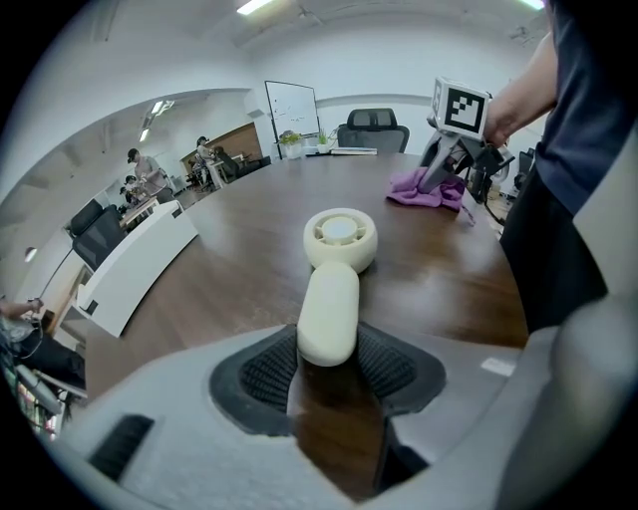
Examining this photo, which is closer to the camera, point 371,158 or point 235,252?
point 235,252

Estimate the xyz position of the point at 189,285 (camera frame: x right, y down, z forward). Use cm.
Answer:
(-18.3, 4.6, 16.2)

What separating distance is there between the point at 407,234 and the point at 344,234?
0.11 meters

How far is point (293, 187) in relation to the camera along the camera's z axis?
1.180ft

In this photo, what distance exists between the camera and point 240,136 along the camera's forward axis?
3.11 metres

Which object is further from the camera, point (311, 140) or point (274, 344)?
point (311, 140)

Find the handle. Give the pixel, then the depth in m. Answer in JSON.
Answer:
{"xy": [329, 314], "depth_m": 0.092}

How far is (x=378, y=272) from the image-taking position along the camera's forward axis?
0.488ft

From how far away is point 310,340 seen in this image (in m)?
0.08

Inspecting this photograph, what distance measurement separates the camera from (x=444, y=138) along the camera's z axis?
0.17 metres

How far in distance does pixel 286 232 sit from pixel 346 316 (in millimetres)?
160

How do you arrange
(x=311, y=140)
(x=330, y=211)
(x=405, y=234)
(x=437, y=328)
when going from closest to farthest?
(x=437, y=328) → (x=330, y=211) → (x=405, y=234) → (x=311, y=140)

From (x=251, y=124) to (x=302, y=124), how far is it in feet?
6.01

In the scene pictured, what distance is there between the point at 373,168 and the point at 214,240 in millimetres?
458

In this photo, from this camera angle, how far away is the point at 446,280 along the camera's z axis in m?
0.13

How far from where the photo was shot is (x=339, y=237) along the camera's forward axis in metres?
0.12

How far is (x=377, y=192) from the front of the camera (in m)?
0.28

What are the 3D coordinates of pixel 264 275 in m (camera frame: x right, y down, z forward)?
(-0.068, 0.027, 0.163)
